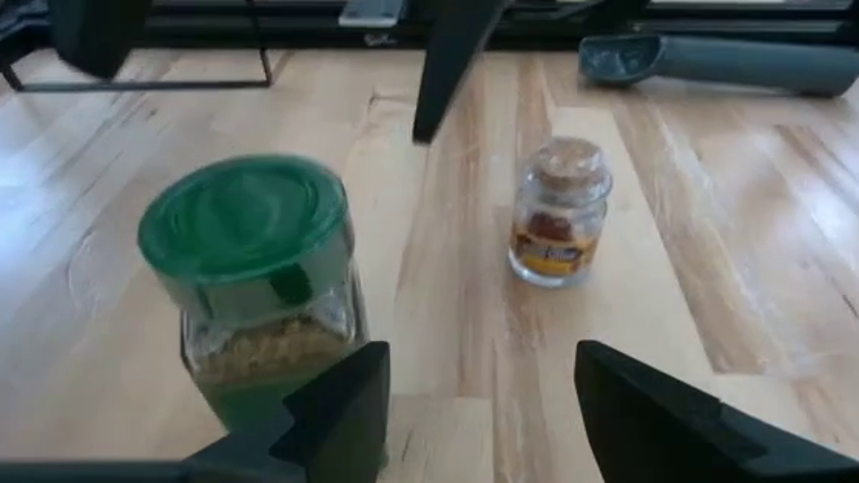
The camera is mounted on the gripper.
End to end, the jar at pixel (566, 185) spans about 0.067 m.
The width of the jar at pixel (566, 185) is 0.040 m.
